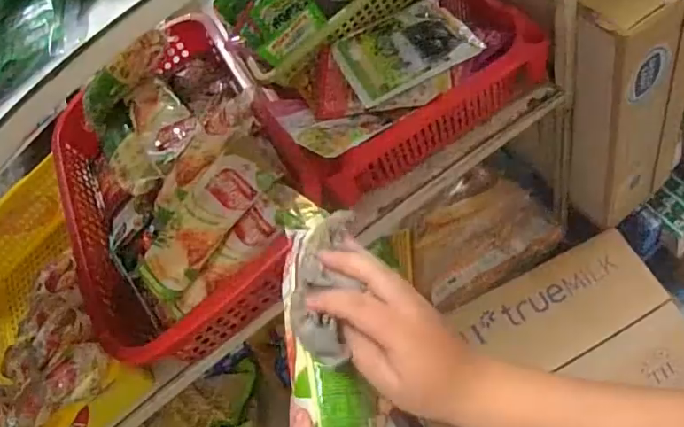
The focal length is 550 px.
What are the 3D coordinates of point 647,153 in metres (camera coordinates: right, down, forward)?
(0.460, -0.094, 0.732)

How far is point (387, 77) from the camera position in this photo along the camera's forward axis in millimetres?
598

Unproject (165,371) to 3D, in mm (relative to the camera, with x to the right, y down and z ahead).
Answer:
(-221, 182, 613)

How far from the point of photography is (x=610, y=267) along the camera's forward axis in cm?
79.2

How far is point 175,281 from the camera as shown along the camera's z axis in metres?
0.52

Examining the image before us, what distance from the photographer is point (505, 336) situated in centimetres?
78.7

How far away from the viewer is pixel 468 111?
0.61 m

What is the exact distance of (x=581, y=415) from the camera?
32.7 centimetres

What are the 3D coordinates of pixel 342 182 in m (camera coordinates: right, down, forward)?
(0.000, -0.032, 0.580)

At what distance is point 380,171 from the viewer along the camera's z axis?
60.8cm

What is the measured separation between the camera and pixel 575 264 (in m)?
0.81

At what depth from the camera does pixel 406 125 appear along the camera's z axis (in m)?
0.58
